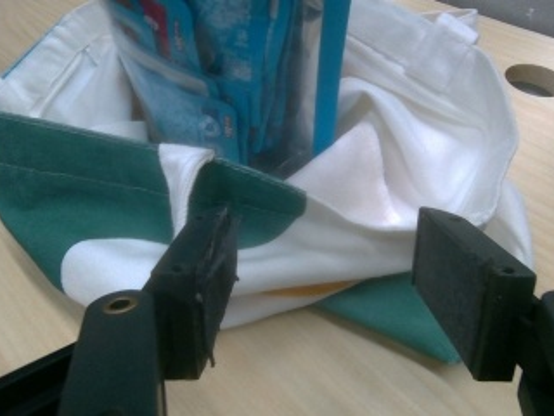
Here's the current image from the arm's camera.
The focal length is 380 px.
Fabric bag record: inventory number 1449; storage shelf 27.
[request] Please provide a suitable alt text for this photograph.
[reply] A robotic gripper is positioned before an open fabric bag containing a clear package of blue items on a light wooden surface.
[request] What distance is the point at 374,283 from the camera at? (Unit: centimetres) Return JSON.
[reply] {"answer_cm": 18.3}
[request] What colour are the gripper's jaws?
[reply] The gripper's jaws are black.
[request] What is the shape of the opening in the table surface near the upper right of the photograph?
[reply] Round
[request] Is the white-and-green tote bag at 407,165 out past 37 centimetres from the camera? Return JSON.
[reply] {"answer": false}
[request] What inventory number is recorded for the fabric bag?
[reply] The inventory number recorded for the fabric bag is 1449.
